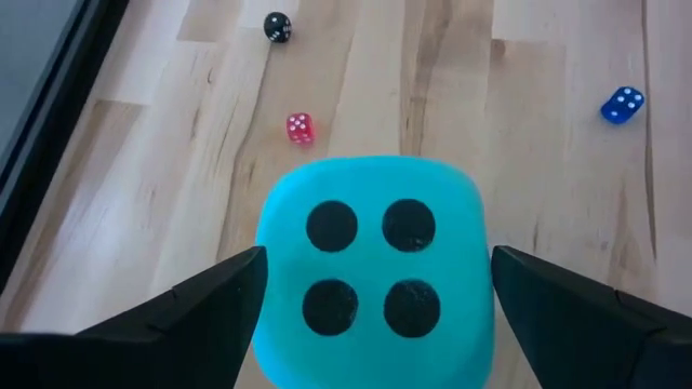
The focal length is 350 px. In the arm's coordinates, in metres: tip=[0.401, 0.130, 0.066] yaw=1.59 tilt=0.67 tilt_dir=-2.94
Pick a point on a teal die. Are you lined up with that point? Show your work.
Teal die: pixel (375, 322)
Spot straight below the gripper: (381, 259)
Error right in the picture ≈ -0.002 m
Error up in the picture ≈ -0.019 m
Picture right, in the arm's axes = (cos(yaw), sin(yaw)) = (cos(1.59), sin(1.59)) = (-0.019, 1.000)
Picture up, in the arm's axes = (-sin(yaw), cos(yaw)) = (-1.000, -0.019)
Move = error right * picture right + error up * picture up = -0.002 * (-0.019, 1.000) + (-0.019) * (-1.000, -0.019) = (0.019, -0.002) m
New position = tip + move = (0.401, 0.130) + (0.019, -0.002) = (0.420, 0.128) m
Length of the move = sqrt(0.019^2 + (-0.002)^2) = 0.019 m
Lined up (within 0.02 m)? 0.019 < 0.02, so yes
